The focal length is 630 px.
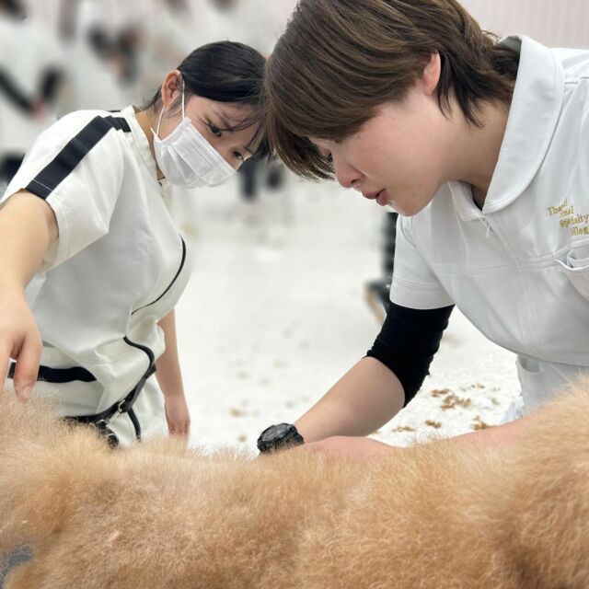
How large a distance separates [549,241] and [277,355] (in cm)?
179

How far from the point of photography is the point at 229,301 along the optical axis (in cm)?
296

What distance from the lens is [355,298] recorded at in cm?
288

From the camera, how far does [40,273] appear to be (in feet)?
2.75

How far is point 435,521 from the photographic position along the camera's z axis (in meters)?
0.37

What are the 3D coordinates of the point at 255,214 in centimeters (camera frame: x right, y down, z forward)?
(-25, -51, 405)

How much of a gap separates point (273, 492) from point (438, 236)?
449 mm

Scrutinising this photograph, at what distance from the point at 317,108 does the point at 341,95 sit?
27mm

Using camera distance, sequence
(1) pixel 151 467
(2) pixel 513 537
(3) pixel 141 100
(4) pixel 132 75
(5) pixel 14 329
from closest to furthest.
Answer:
(2) pixel 513 537 → (1) pixel 151 467 → (5) pixel 14 329 → (3) pixel 141 100 → (4) pixel 132 75

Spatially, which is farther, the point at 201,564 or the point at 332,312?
the point at 332,312

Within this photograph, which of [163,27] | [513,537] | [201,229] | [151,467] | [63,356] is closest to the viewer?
[513,537]

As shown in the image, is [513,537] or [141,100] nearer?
[513,537]

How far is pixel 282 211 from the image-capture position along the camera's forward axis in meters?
4.16

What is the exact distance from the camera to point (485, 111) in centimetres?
67

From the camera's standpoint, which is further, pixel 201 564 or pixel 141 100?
pixel 141 100

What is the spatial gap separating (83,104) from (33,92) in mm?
258

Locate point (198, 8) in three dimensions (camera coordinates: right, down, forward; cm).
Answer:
(-42, -124, 273)

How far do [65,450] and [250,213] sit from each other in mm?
3642

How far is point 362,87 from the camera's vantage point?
1.90 ft

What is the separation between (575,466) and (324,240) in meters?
3.47

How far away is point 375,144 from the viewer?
0.60 meters

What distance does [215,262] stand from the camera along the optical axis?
11.4ft

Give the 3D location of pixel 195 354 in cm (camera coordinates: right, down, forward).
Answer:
(-38, 23, 241)
